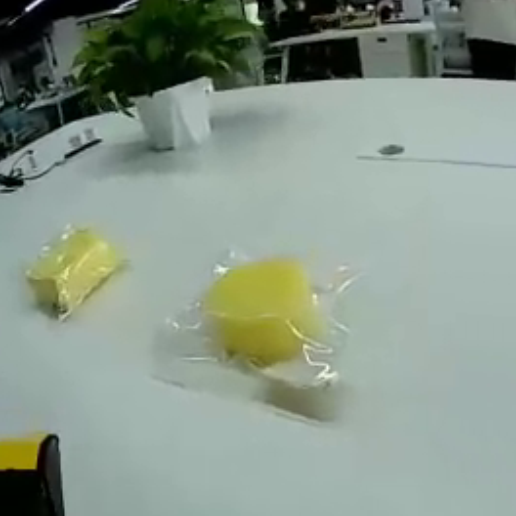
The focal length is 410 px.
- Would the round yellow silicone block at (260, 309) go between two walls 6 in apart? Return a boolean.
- true
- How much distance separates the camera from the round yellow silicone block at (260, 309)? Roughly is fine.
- 28 cm
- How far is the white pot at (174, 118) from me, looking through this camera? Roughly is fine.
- 74 cm
